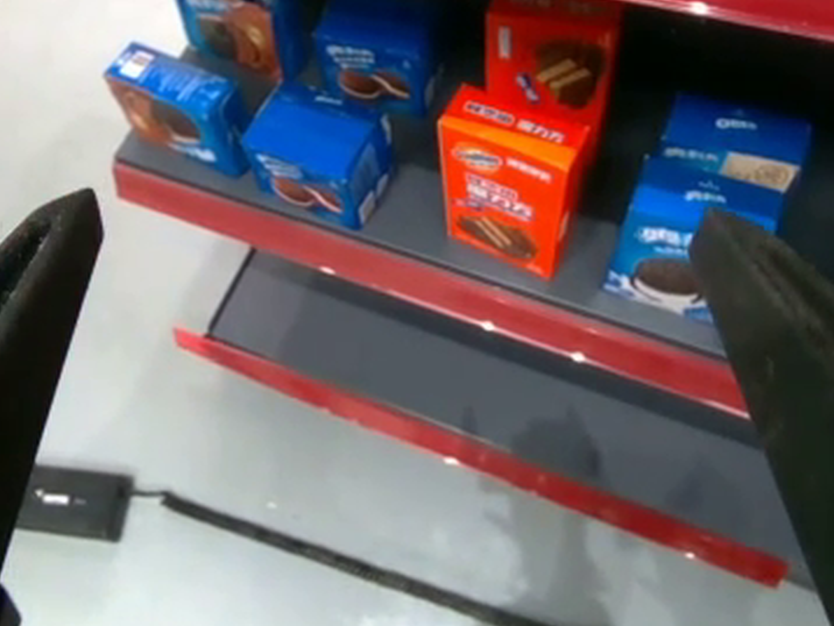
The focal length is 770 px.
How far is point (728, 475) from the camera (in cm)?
97.9
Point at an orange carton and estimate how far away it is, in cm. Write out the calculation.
Position in the image: (513, 150)
Opposite edges: (442, 161), (575, 202)
Size in the image = √((575 − 442)² + (202 − 161)²) = 139 px
Actual size ≈ 10.6 cm
Distance = focal length × actual size ÷ size in the image = 770 × 10.6 ÷ 139 = 58.7 cm
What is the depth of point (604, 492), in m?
1.00
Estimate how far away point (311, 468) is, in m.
1.14
